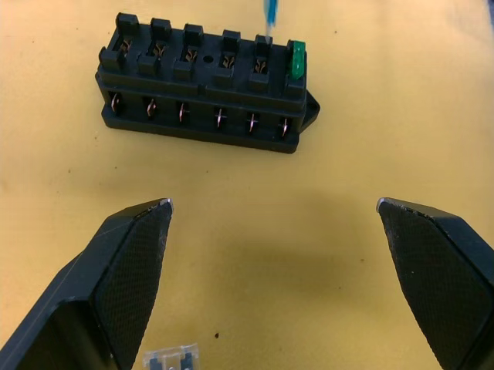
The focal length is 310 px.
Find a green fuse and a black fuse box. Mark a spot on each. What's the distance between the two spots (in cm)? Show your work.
Green fuse: pixel (299, 46), depth ≈ 12.9 cm
Black fuse box: pixel (187, 82), depth ≈ 12.6 cm
Offset across the image ≈ 4.9 cm
Depth offset = 12.9 - 12.6 = 0.3 cm
Total distance = √(offset across the image² + depth offset²) = √(4.9² + 0.3²) = 4.9 cm
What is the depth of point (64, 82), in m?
0.153
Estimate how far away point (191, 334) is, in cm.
10.4
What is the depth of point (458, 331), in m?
0.066
